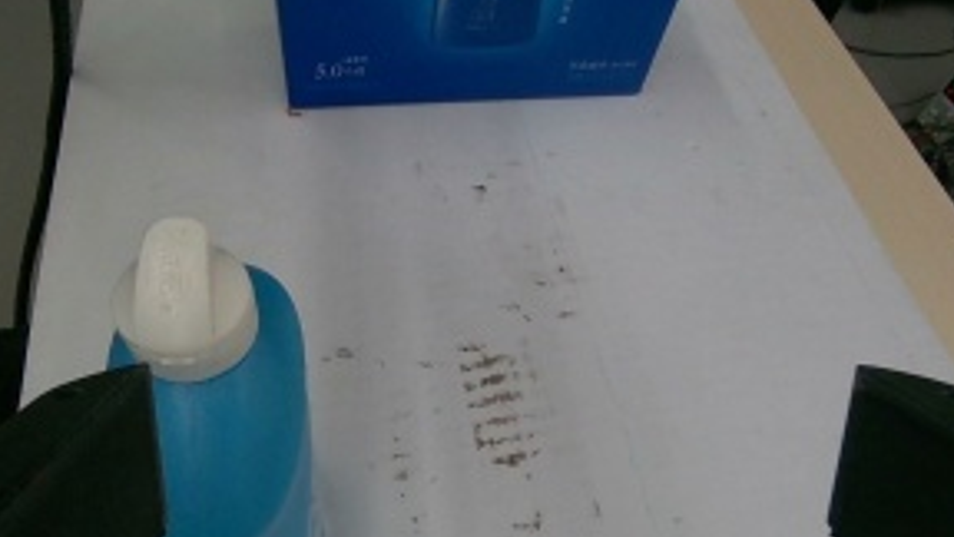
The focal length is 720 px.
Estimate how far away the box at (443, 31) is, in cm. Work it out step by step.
True size: about 24.1 cm
Edge pixels: (283, 31), (664, 31)
Size in pixels = 664 - 283 = 381 px
Depth = focal length * true size / size in pixels = 720 * 24.1 / 381 = 45.5 cm
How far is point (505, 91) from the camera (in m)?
0.48
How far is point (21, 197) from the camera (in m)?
1.24
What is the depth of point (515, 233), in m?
0.43
